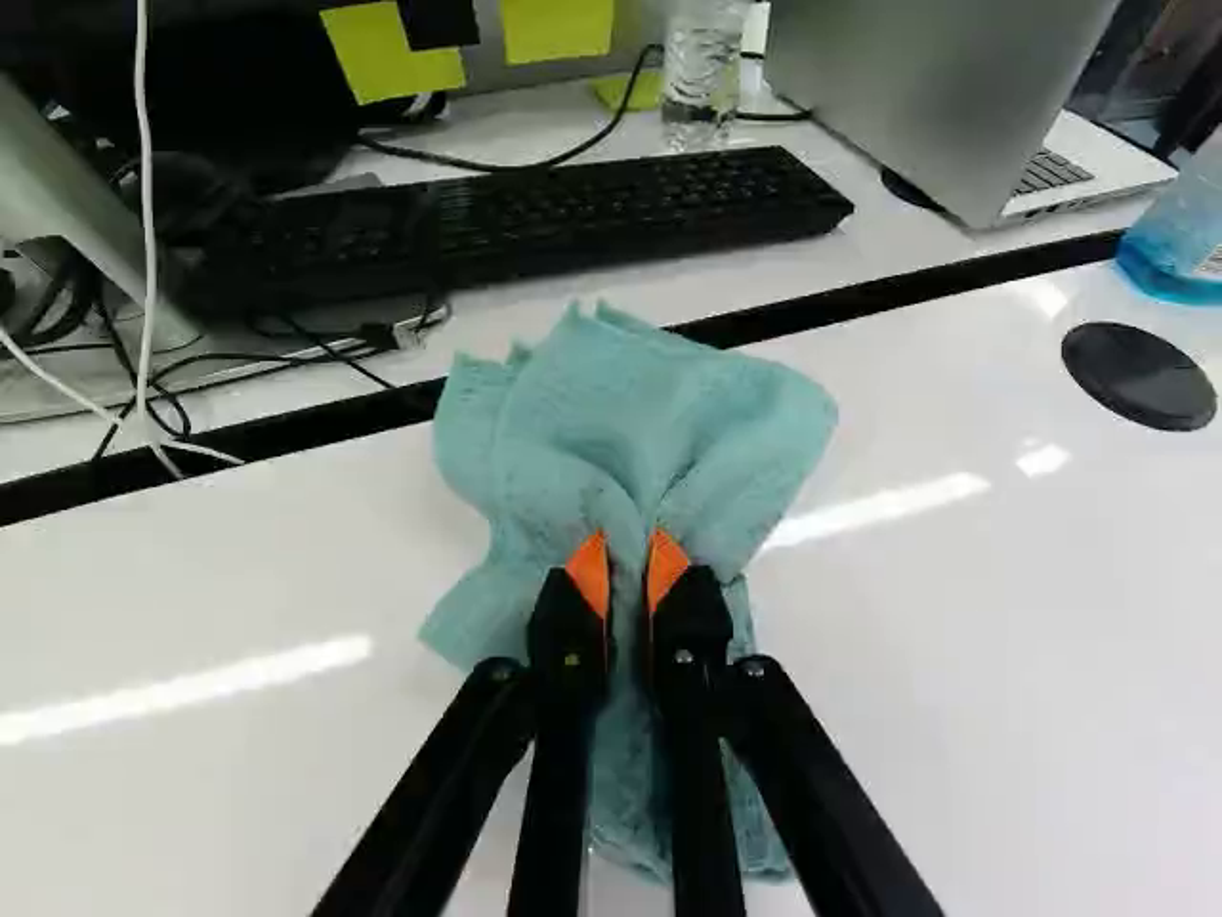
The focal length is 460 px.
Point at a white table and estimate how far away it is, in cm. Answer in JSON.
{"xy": [915, 648], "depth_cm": 19.3}
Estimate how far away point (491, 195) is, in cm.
32.7
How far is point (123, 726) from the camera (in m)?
0.177
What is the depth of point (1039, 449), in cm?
24.5
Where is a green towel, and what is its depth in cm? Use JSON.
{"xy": [743, 428], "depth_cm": 18.9}
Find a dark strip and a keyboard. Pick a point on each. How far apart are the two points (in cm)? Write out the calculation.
Dark strip: at (862, 298), depth: about 32.0 cm
Keyboard: at (571, 213), depth: about 31.2 cm
Difference in the image plane: about 21.1 cm
Depth difference = 32.0 - 31.2 = 0.8 cm
Distance = sqrt(difference in the image plane^2 + depth difference^2) = sqrt(21.1^2 + 0.8^2) = 21.1 cm
